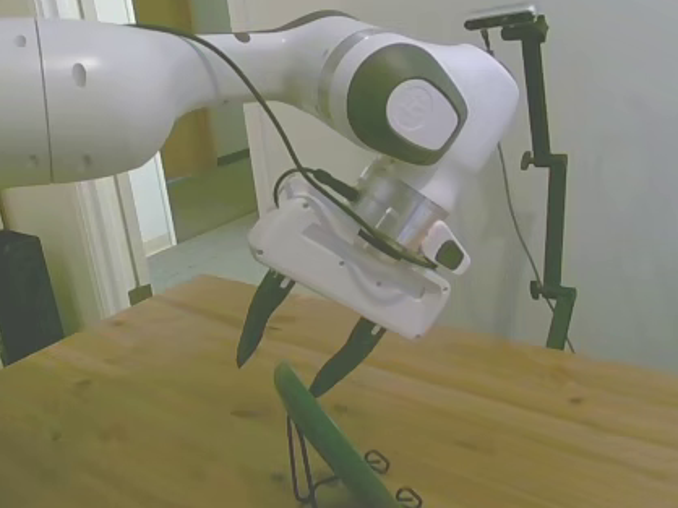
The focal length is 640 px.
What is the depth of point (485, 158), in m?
0.55
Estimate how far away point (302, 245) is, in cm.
55.4
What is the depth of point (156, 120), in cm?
42.4
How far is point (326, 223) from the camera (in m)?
0.55
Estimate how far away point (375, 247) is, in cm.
55.9
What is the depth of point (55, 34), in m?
0.39
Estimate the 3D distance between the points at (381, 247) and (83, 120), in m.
0.28
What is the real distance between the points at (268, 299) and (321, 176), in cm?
12.1
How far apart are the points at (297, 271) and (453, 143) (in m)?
0.17
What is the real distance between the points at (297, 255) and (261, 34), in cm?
19.5
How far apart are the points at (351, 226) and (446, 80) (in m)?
0.15
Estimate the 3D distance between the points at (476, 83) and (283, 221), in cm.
19.6
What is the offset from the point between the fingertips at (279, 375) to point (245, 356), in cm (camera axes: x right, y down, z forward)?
-3.0, -2.5, -2.8
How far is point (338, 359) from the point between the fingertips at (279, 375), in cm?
5.8
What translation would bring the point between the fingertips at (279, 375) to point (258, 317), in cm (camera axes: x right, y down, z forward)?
-1.8, -6.2, -3.2
